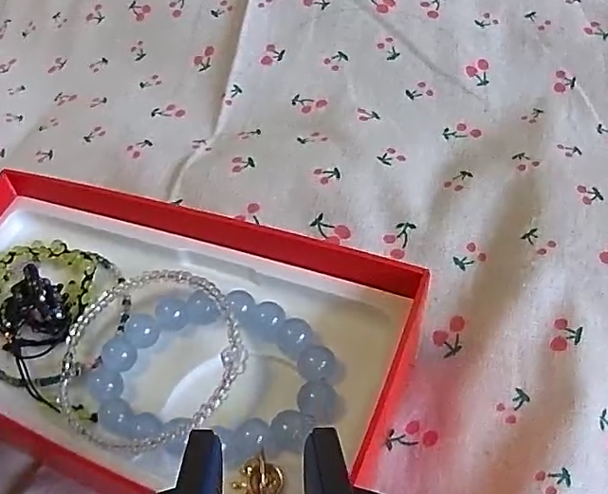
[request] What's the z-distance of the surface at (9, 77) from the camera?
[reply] About 350mm.
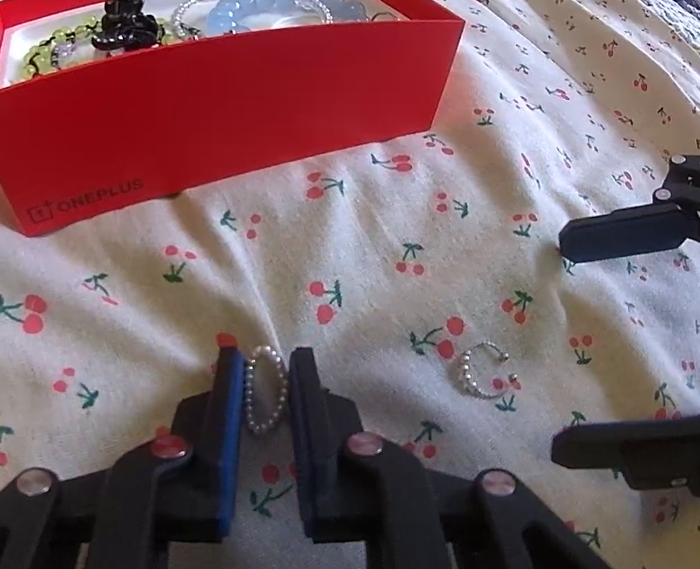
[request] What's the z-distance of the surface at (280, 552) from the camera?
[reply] About 92mm.
